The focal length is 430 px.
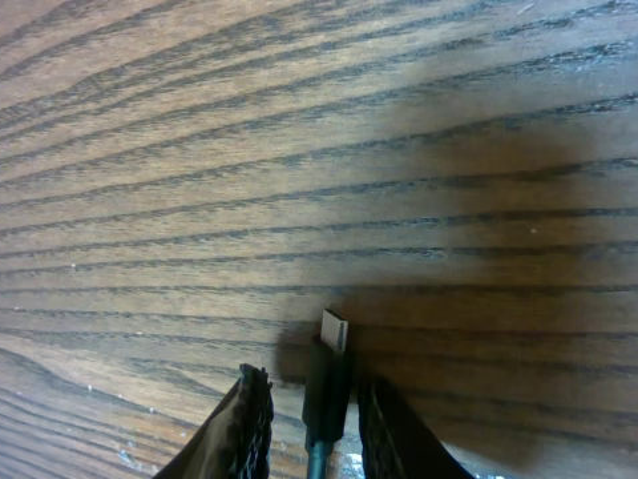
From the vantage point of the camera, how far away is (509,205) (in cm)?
8.1

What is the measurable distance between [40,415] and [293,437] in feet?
0.32

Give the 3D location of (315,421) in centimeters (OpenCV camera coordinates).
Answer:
(-0.1, 4.1, 9.8)

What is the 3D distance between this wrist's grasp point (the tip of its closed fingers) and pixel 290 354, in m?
0.01

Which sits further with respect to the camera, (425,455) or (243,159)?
(243,159)

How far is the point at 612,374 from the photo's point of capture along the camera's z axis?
0.08 m

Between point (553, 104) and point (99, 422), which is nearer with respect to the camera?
point (553, 104)

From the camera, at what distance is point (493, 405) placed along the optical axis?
0.09m

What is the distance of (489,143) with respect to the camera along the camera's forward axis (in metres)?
0.08

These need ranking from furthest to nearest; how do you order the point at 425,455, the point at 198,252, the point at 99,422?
1. the point at 99,422
2. the point at 198,252
3. the point at 425,455

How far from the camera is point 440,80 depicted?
0.08 metres

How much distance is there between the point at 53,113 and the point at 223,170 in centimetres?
5.8

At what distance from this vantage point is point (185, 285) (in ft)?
0.37

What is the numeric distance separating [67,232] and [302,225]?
0.08 metres

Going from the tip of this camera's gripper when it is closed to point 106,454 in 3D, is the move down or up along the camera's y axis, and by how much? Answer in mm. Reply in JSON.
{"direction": "down", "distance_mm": 34}

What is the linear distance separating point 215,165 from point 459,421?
8.0 cm

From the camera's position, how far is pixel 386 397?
81 millimetres

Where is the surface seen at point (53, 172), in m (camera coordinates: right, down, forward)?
(-0.077, -0.019, 0.126)

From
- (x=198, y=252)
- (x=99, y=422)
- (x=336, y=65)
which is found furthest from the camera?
(x=99, y=422)

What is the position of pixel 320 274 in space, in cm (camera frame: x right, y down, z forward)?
(0.0, 0.8, 9.9)

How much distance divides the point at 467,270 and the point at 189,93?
0.248ft

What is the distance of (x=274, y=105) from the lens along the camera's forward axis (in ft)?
0.32

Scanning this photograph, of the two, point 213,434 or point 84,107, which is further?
point 84,107

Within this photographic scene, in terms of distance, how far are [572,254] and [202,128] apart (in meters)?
0.08

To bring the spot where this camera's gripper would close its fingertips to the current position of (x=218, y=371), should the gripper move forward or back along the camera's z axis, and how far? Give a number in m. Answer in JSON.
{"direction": "forward", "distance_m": 0.020}

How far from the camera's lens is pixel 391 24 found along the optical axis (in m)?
0.08

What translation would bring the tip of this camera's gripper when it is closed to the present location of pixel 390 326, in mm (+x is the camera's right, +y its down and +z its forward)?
(14, -15, -1)
